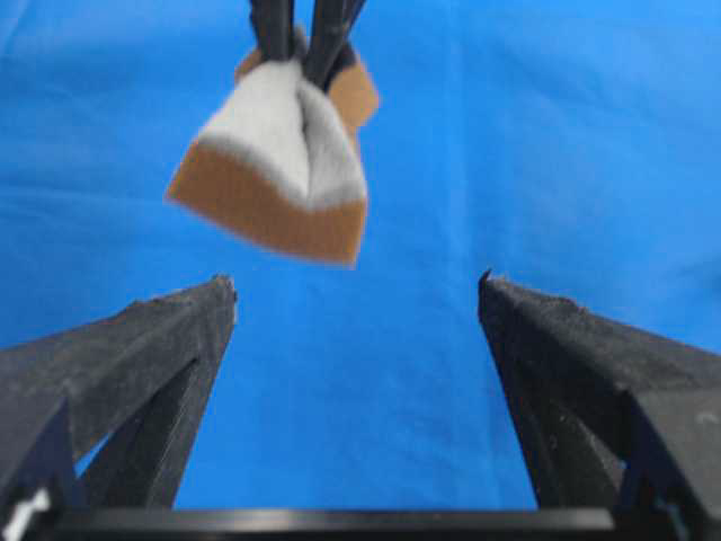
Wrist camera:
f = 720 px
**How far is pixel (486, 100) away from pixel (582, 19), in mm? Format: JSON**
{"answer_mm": 109}

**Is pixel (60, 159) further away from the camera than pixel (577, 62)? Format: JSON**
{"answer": false}

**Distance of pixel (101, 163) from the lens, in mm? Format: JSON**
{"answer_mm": 389}

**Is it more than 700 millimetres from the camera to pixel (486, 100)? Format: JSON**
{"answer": false}

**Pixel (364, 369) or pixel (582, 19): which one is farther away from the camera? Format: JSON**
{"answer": "pixel (582, 19)"}

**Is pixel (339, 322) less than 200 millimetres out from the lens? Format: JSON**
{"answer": false}

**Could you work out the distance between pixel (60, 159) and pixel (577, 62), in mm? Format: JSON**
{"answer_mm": 319}

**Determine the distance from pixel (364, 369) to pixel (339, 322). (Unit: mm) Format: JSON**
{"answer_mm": 27}

